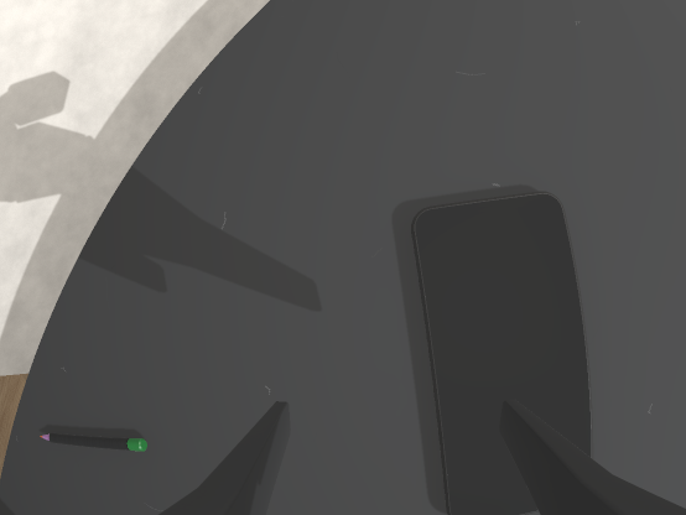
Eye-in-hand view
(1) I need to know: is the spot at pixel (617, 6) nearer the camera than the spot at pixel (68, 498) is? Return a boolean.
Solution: true
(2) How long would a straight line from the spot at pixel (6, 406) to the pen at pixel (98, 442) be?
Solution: 144.8 cm or so.
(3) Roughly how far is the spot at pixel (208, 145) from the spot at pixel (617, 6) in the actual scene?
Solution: That's roughly 29.1 cm.
